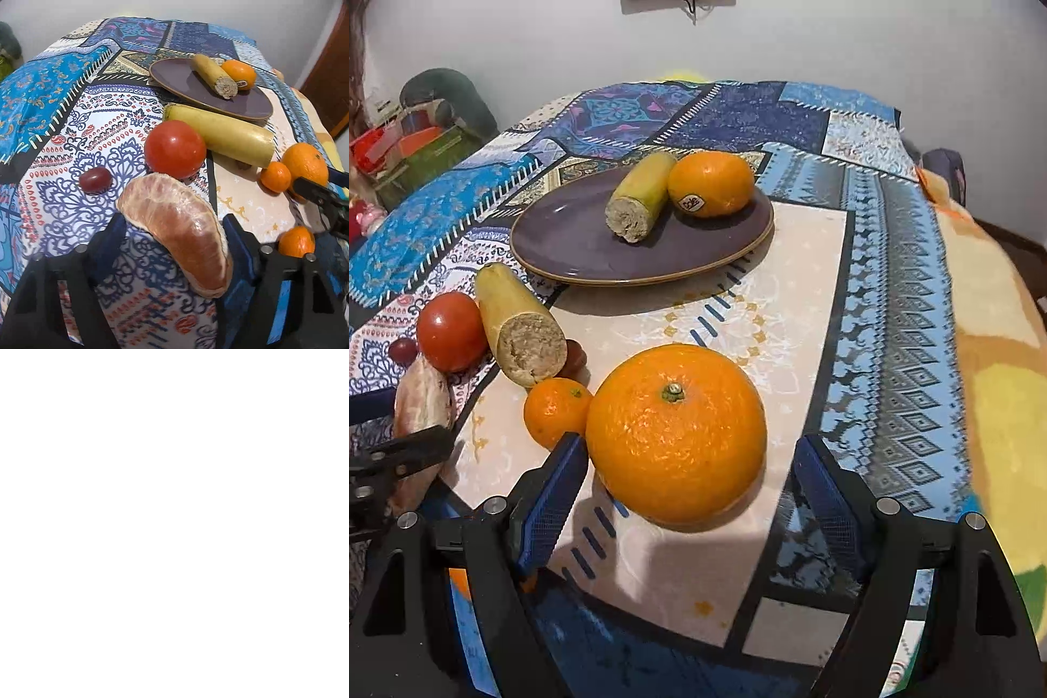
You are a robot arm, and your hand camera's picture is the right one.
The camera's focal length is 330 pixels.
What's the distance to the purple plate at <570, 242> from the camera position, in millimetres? Seen from the camera, the purple plate at <570, 242> lies at a depth of 217 millimetres.
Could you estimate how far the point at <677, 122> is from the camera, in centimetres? Measured from the camera, the point at <677, 122> is 39.4 centimetres away.
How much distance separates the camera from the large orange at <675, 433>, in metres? The large orange at <675, 433> has a depth from the camera of 0.096 metres.
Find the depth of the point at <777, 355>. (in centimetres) From where the picture was taken, the point at <777, 355> is about 16.6 centimetres away.
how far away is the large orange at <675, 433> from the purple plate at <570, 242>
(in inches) The straight-line distance between the purple plate at <570, 242> and the large orange at <675, 433> is 7.1 inches.
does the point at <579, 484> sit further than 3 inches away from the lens Yes.
